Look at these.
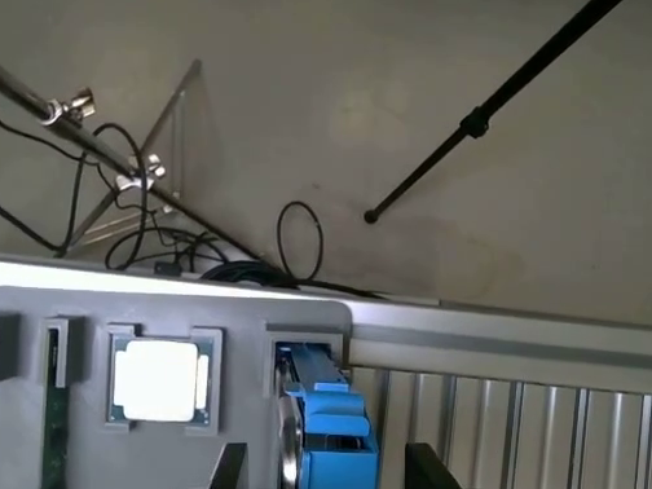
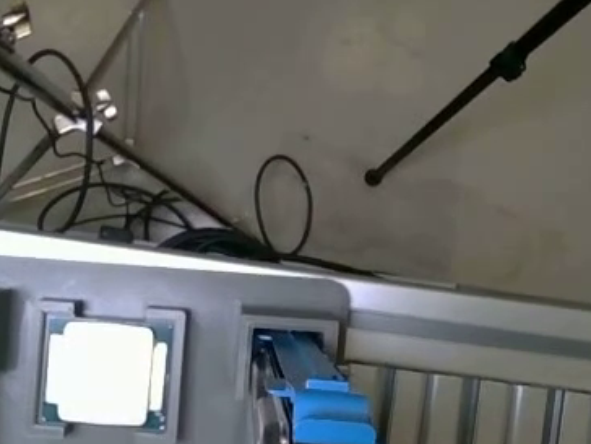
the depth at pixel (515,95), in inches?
around 47.2 inches
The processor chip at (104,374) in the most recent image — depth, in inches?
around 10.4 inches
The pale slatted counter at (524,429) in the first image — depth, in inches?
around 11.9 inches
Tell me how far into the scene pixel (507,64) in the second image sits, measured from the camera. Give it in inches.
around 28.1 inches
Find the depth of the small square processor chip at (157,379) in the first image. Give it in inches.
around 10.3 inches
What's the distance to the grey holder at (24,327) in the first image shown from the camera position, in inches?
around 10.5 inches
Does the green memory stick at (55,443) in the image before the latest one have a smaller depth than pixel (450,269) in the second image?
yes
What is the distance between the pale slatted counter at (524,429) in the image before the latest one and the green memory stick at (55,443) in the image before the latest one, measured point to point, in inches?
around 10.4 inches
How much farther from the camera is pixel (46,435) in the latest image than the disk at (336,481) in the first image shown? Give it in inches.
5.4 inches
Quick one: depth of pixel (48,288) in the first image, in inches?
around 10.8 inches
